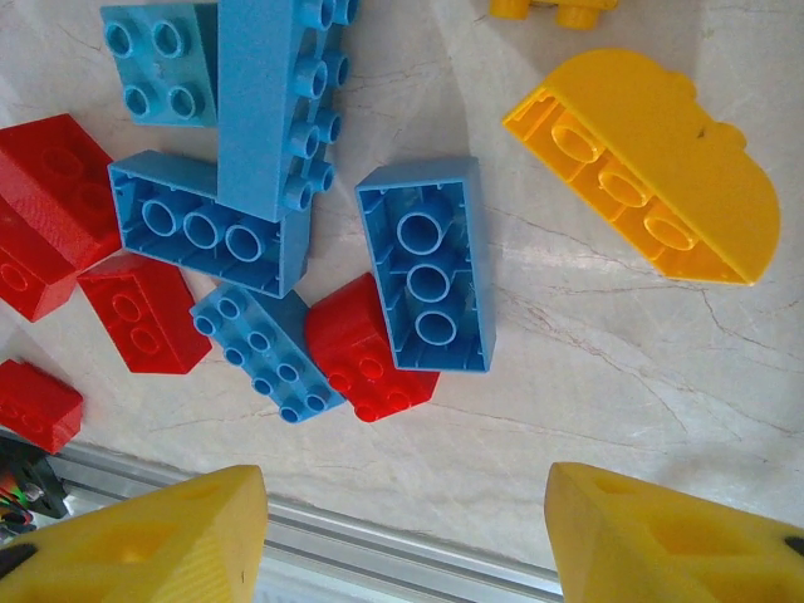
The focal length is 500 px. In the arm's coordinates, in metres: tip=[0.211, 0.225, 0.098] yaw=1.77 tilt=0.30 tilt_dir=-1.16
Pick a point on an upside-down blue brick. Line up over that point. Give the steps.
Upside-down blue brick: at (427, 265)
Where the gripper would land: (469, 304)
Error right in the picture ≈ -0.012 m
Error up in the picture ≈ 0.015 m
Picture right, in the arm's axes = (cos(yaw), sin(yaw)) = (cos(1.77), sin(1.77)) = (-0.198, 0.980)
Picture up, in the arm's axes = (-sin(yaw), cos(yaw)) = (-0.980, -0.198)
Move = error right × picture right + error up × picture up = -0.012 × (-0.198, 0.980) + 0.015 × (-0.980, -0.198) = (-0.012, -0.015) m
New position = tip + move = (0.211, 0.225) + (-0.012, -0.015) = (0.199, 0.210) m
Length of the move = √((-0.012)² + (-0.015)²) = 0.019 m
Lined up already (within 0.02 m)? 0.019 < 0.02, so yes
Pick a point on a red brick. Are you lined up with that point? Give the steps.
Red brick: at (364, 358)
Where the gripper would land: (469, 304)
Error right in the picture ≈ -0.034 m
Error up in the picture ≈ -0.024 m
Picture right, in the arm's axes = (cos(yaw), sin(yaw)) = (cos(1.77), sin(1.77)) = (-0.198, 0.980)
Picture up, in the arm's axes = (-sin(yaw), cos(yaw)) = (-0.980, -0.198)
Move = error right × picture right + error up × picture up = -0.034 × (-0.198, 0.980) + (-0.024) × (-0.980, -0.198) = (0.030, -0.029) m
New position = tip + move = (0.211, 0.225) + (0.030, -0.029) = (0.241, 0.196) m
Length of the move = √(0.030² + (-0.029)²) = 0.042 m
Lined up (within 0.02 m)? 0.042 ≥ 0.02, so no
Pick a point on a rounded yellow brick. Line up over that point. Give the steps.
Rounded yellow brick: at (655, 177)
Where the gripper would land: (469, 304)
Error right in the picture ≈ 0.039 m
Error up in the picture ≈ 0.048 m
Picture right, in the arm's axes = (cos(yaw), sin(yaw)) = (cos(1.77), sin(1.77)) = (-0.198, 0.980)
Picture up, in the arm's axes = (-sin(yaw), cos(yaw)) = (-0.980, -0.198)
Move = error right × picture right + error up × picture up = 0.039 × (-0.198, 0.980) + 0.048 × (-0.980, -0.198) = (-0.055, 0.029) m
New position = tip + move = (0.211, 0.225) + (-0.055, 0.029) = (0.156, 0.254) m
Length of the move = √((-0.055)² + 0.029²) = 0.062 m
Lined up already (within 0.02 m)? 0.062 ≥ 0.02, so no
